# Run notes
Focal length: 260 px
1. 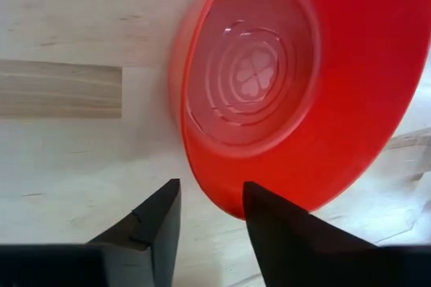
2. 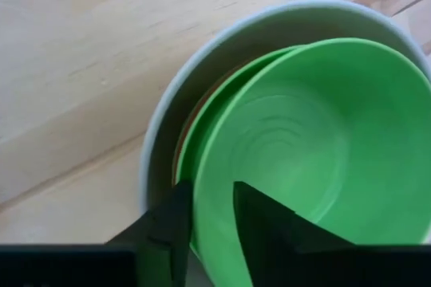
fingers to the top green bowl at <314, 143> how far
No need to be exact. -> 9 cm
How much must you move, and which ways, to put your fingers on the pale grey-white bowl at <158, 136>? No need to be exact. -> 3 cm to the left, 1 cm up, 6 cm forward
